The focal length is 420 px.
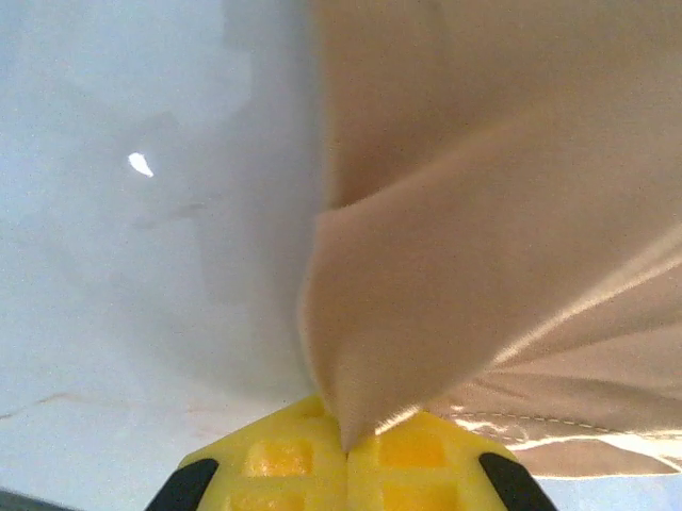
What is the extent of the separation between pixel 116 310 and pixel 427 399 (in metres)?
0.067

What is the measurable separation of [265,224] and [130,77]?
3.1 centimetres

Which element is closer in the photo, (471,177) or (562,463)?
(471,177)

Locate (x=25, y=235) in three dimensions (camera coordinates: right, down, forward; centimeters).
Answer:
(-5.7, -0.3, 7.5)

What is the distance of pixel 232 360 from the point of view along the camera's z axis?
0.091m

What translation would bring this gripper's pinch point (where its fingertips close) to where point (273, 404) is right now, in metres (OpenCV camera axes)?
(-0.018, 0.000, 0.004)

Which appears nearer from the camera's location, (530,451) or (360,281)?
(360,281)

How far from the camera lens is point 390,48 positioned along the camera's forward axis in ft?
0.211

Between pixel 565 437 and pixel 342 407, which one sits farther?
pixel 565 437

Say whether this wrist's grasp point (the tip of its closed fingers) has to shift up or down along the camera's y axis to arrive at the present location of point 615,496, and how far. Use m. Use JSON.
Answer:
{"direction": "down", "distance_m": 0.037}

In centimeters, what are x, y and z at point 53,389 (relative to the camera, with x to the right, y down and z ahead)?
(-6.4, 3.0, 9.2)

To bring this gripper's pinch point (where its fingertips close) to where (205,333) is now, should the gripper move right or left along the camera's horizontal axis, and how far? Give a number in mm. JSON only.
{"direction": "left", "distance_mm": 30}

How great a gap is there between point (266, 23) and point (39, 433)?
0.345 ft

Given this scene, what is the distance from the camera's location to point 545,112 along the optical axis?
7.0 cm

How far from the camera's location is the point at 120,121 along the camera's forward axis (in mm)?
66

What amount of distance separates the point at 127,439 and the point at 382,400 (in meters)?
0.066

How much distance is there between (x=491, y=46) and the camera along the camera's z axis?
65 millimetres

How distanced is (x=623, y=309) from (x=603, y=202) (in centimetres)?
2.8

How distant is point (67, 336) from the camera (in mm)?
86

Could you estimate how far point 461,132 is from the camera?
0.232 feet

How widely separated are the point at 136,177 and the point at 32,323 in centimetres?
4.1

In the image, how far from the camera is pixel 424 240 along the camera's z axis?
0.253 feet

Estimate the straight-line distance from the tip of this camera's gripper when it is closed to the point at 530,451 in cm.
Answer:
5.2

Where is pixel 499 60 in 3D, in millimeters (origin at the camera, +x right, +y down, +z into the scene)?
(25, -31, 66)

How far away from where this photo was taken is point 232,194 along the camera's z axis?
0.240ft
